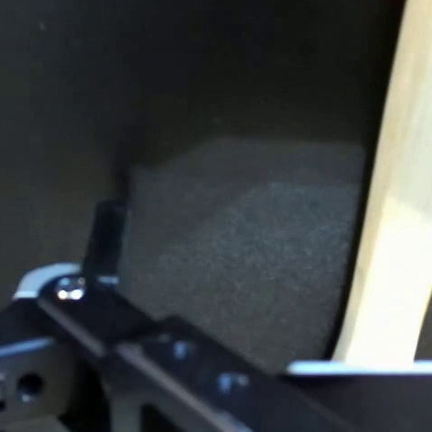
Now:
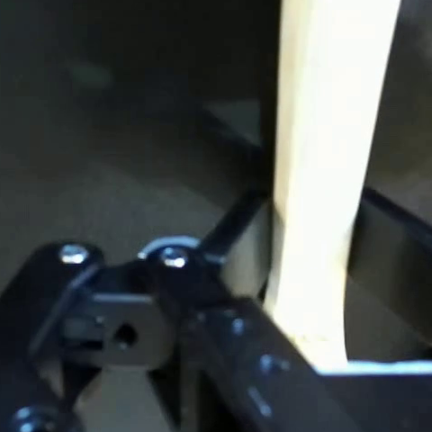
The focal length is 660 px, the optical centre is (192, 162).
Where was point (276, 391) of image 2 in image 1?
on the gripper
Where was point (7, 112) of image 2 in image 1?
[68, 238]
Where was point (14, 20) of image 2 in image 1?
[84, 161]
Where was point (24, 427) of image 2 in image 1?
on the gripper
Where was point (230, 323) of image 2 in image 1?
on the gripper
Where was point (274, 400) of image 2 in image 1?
on the gripper
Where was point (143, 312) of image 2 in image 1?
on the gripper
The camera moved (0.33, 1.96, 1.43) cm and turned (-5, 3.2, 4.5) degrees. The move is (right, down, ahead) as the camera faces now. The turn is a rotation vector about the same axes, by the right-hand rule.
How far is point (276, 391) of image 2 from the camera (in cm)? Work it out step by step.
In image 1: it moves with the camera, so can't triangulate
Depth ≈ 8.2 cm
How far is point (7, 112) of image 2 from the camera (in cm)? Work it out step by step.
In image 1: (68, 238)
Lens distortion: small
Corrected for the turn = (68, 238) rotated by (5, -3.2, -4.5) degrees = (35, 192)
Shift in y = 192 − 112 = 80 px
Pixels from centre = 192 − 162 = 30 px
Depth = (focal length × move down − pixels from centre × move ahead) ÷ shift = (660 × 1.96 − 30 × 1.43) ÷ 80 = (1293.6 − 42.9) ÷ 80 = 1250.7 ÷ 80 = 15.6 cm
